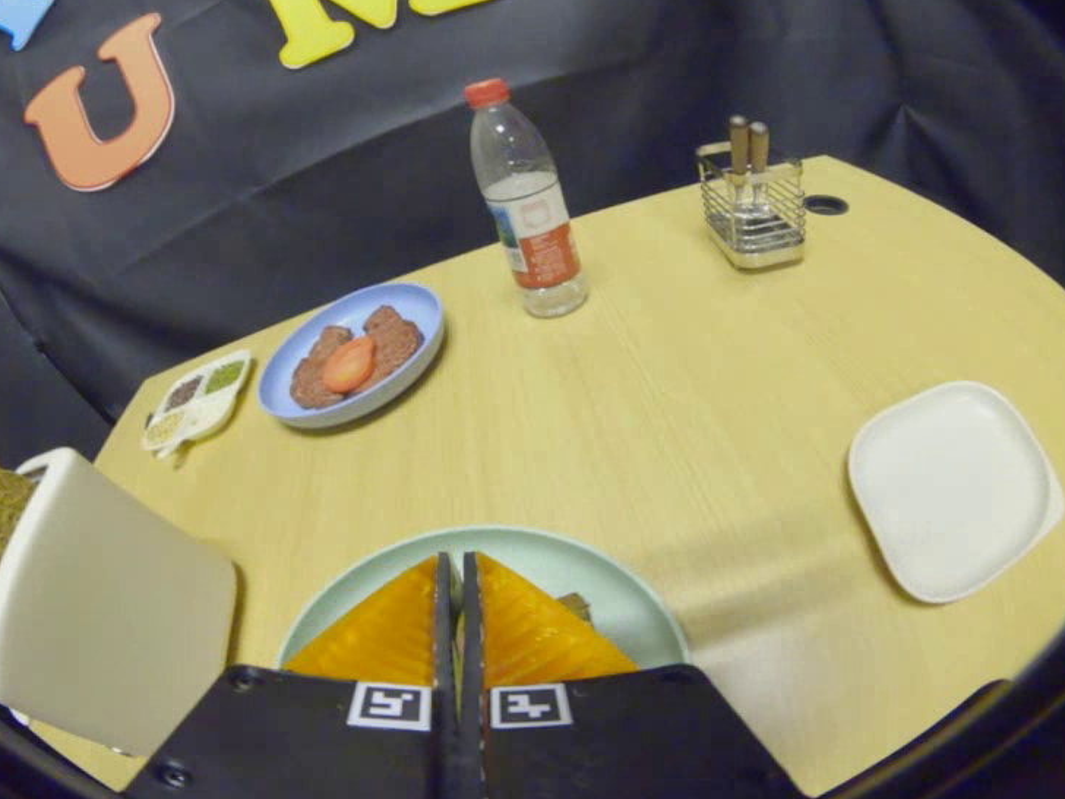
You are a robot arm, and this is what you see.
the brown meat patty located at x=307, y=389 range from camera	435 millimetres
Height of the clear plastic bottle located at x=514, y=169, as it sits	231 millimetres
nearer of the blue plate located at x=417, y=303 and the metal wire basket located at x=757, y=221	the metal wire basket
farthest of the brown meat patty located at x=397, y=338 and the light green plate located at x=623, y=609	the brown meat patty
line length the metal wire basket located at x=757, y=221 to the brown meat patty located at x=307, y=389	466 millimetres
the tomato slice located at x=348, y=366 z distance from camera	425 millimetres
